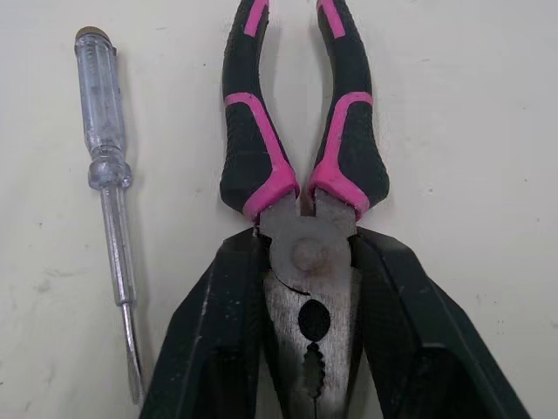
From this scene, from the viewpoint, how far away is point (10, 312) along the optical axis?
9.2cm

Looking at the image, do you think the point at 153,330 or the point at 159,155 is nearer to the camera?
the point at 153,330

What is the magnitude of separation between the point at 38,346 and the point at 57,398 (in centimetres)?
1.5

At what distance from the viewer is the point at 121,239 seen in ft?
0.323

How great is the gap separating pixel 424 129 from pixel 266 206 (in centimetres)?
7.1

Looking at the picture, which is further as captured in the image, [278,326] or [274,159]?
[274,159]

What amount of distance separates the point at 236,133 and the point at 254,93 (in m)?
0.016

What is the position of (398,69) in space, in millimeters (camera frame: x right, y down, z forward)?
(48, -58, 138)

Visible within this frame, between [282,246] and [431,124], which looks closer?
[282,246]

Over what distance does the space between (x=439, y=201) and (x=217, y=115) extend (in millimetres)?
84

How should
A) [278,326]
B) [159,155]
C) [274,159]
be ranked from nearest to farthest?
[278,326] < [274,159] < [159,155]

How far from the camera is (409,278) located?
6.9 centimetres

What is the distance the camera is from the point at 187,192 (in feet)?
0.361

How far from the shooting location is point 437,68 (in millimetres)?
139

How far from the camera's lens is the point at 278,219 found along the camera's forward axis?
8.9 centimetres

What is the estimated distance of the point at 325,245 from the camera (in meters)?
0.083

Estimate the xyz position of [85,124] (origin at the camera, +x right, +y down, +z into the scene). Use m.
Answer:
(-0.066, -0.029, 0.114)

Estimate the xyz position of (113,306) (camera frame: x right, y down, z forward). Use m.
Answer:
(-0.046, 0.027, 0.092)

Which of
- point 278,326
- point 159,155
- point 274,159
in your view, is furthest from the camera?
point 159,155

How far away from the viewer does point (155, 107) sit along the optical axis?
128 mm

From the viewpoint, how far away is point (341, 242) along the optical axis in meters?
0.084

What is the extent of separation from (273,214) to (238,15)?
0.079 m

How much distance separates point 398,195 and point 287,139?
42 mm
